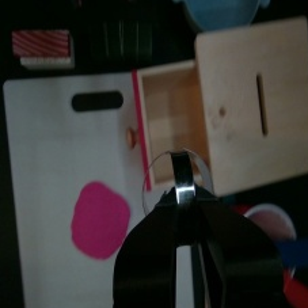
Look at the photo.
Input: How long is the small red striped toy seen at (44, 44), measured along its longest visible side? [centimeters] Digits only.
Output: 8.4
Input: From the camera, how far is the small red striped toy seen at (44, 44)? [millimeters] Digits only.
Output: 310
